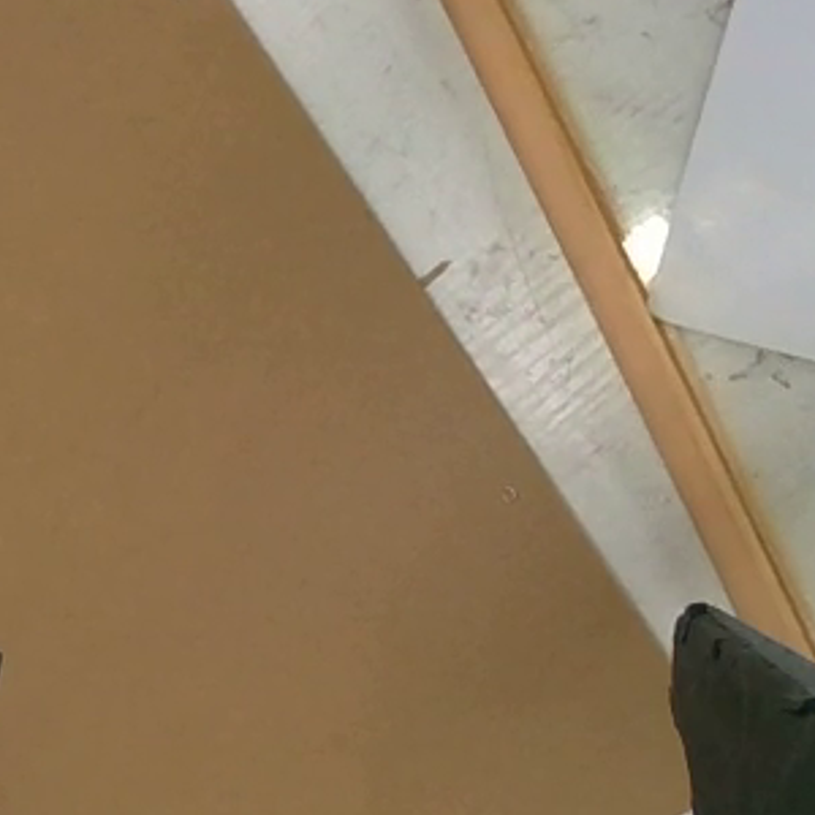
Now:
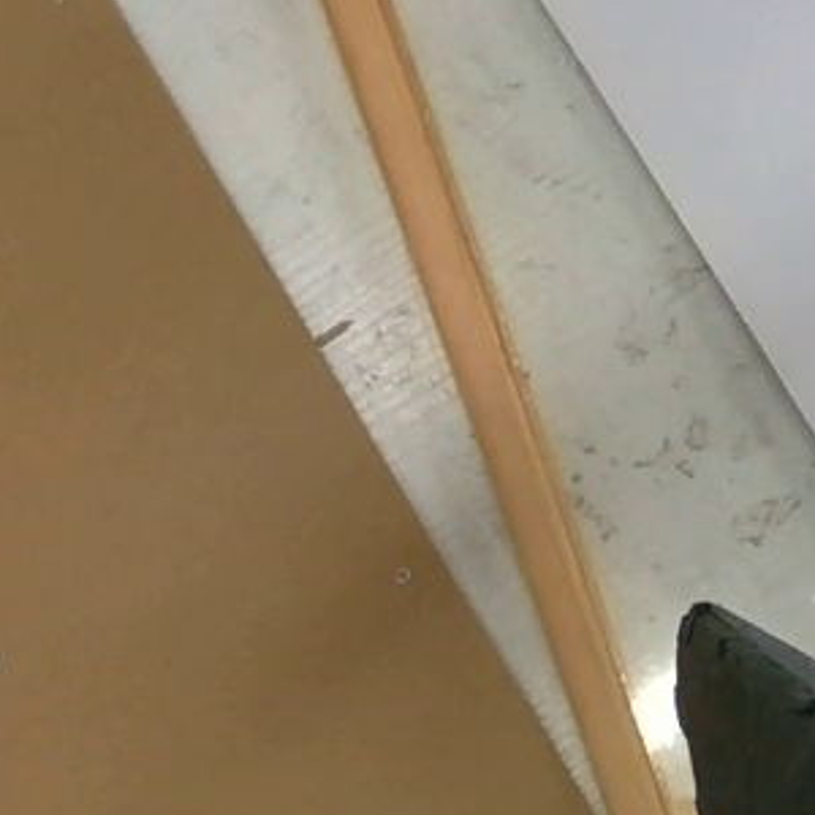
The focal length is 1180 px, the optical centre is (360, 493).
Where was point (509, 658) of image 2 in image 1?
[616, 570]
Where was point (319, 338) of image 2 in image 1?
[423, 279]
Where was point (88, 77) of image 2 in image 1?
[207, 62]
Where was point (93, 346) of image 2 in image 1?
[226, 302]
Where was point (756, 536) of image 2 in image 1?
out of view
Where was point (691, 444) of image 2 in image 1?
[786, 353]
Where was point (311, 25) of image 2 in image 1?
out of view
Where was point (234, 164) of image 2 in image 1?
[338, 126]
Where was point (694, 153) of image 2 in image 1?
[775, 64]
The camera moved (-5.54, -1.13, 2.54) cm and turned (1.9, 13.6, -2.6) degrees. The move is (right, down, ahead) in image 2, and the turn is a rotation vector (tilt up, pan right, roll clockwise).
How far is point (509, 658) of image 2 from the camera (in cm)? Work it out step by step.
Match in image 1: (616, 570)
Lens distortion: small
With the camera's turn undone = (616, 570) rotated by (-1.9, -13.6, 2.6) degrees = (328, 612)
Parallax in x = 328 − 509 = -181 px
Pixels from centre = 328 − 360 = -32 px
Depth = (focal length × move right − pixels from centre × move ahead) / parallax = (1180 × (-5.54) − (-32) × 2.54) / (-181) = (-6537.2 − (-81.28)) / (-181) = -6455.92 / (-181) = 35.7 cm
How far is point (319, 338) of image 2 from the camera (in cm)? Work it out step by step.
Match in image 1: (423, 279)
Lens distortion: small
With the camera's turn undone = (423, 279) rotated by (-1.9, -13.6, 2.6) degrees = (150, 313)
Parallax in x = 150 − 319 = -169 px
Pixels from centre = 150 − 360 = -210 px
Depth = (focal length × move right − pixels from centre × move ahead) / parallax = (1180 × (-5.54) − (-210) × 2.54) / (-169) = (-6537.2 − (-533.4)) / (-169) = -6003.8 / (-169) = 35.5 cm
